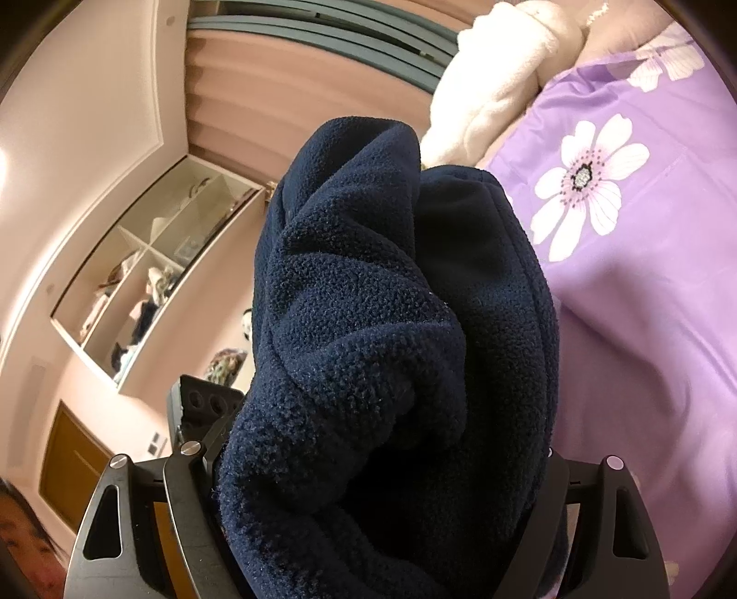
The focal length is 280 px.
(1) Is the point at <522, 194> set back farther from the camera than the point at <418, 89>?
Solution: Nope
(2) Is the point at <216, 151> set back farther from the camera than the point at <585, 334>?
Solution: Yep
(3) Is the point at <171, 367> set back farther from the camera than the point at <513, 104>?
Solution: Yep
(4) Depth to the point at <134, 324>, please.
Solution: 1.22m
(5) Estimate the distance that separates the point at <171, 367> and the point at <585, 334>.
Solution: 1.78m
(6) what's the real distance the point at <513, 104> to the point at <522, 194>
Solution: 0.19m
(7) In the actual world, the point at <134, 324> is how far from the point at <216, 151>?
Solution: 1.35m
